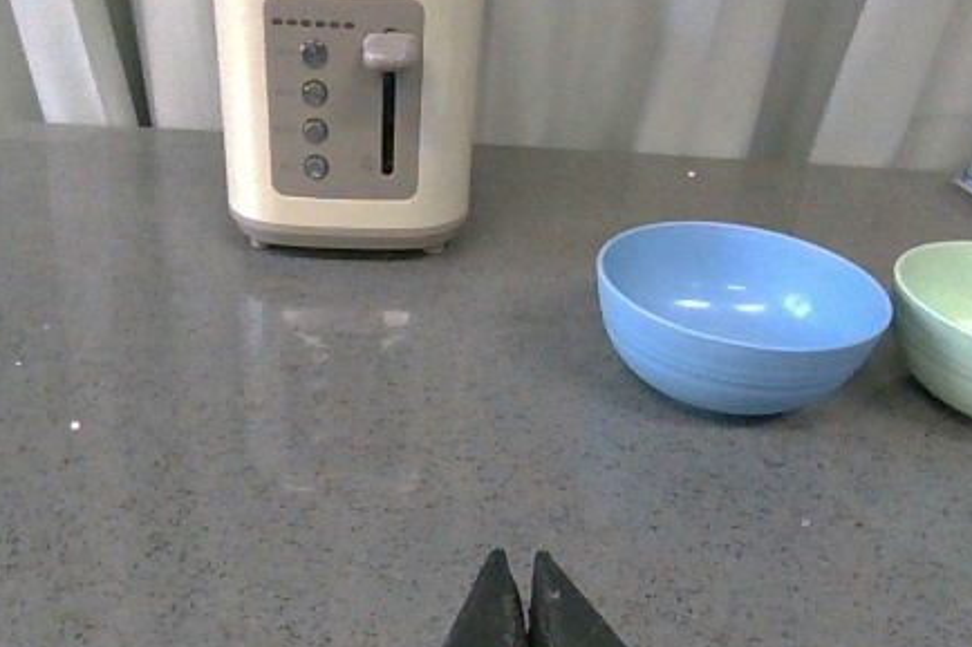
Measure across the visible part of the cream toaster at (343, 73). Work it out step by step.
Real size ≈ 14.2 cm
Edge pixels: (219, 71), (475, 76)
Size in the image = √((475 - 219)² + (76 - 71)²) = 256 px
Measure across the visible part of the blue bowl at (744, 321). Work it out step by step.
Real size ≈ 12.7 cm
Edge pixels: (603, 317), (890, 317)
Size in the image = 890 - 603 = 287 px
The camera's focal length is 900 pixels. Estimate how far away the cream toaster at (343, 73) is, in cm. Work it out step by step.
Distance = focal length · real size / size in the image = 900 · 14.2 / 256 = 49.9 cm
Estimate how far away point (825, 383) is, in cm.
38.6
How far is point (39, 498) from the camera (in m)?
0.353
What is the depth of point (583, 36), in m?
0.734
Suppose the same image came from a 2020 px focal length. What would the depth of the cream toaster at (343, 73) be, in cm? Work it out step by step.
Distance = focal length · real size / size in the image = 2020 · 14.2 / 256 = 112.0 cm
